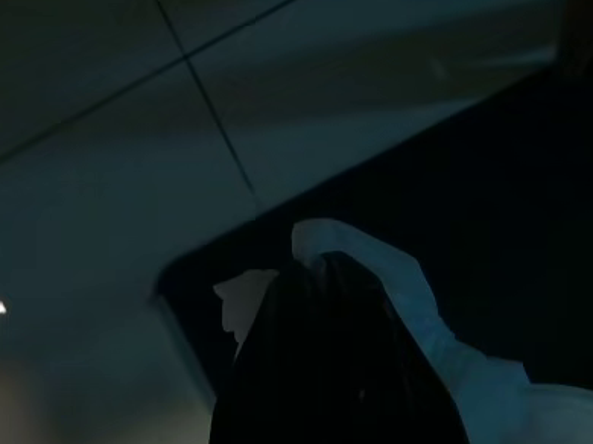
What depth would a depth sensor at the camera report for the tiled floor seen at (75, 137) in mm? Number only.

708

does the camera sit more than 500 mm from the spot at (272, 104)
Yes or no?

Yes

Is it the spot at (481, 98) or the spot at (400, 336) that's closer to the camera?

spot at (400, 336)

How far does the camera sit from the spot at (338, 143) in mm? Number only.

661

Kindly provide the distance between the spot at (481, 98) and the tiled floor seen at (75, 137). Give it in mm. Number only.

456

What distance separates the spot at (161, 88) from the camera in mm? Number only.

688

